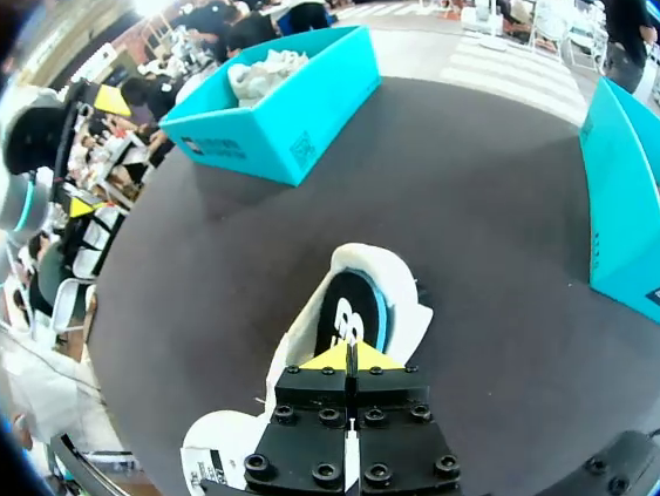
Weighing the point at 395,372 against the point at 482,414 for camera distance, the nearer is the point at 395,372.
The point at 330,299 appears at a camera distance of 159 millimetres.
The point at 194,282 has a depth from the camera of 343 millimetres.
